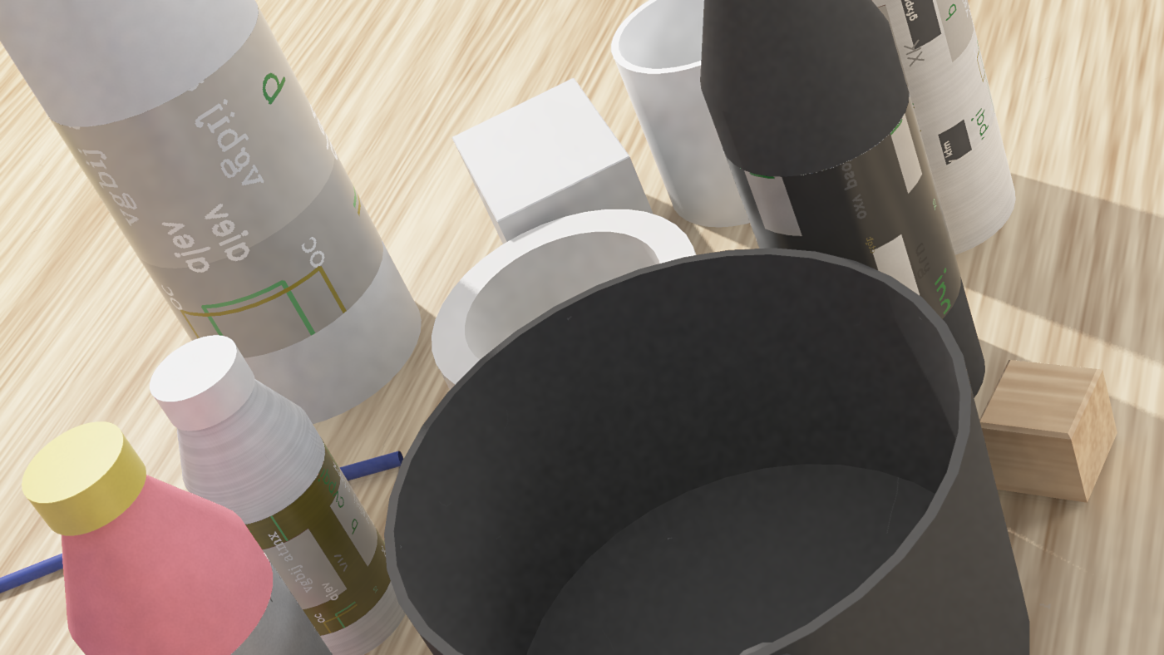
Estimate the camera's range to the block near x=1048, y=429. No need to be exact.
542 mm
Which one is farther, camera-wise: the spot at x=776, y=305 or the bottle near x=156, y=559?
The spot at x=776, y=305
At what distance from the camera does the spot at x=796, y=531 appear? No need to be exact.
583 mm
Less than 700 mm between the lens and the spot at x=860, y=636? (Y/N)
Y
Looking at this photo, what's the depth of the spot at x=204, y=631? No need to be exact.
489 mm
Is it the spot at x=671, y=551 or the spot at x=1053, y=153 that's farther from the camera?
The spot at x=1053, y=153
